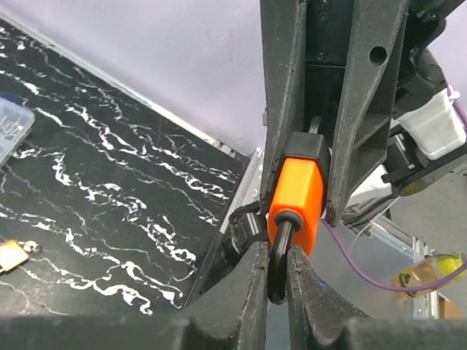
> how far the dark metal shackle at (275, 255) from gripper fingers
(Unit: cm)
Distance from the fingertips to the dark metal shackle at (275, 255): 1.2 cm.
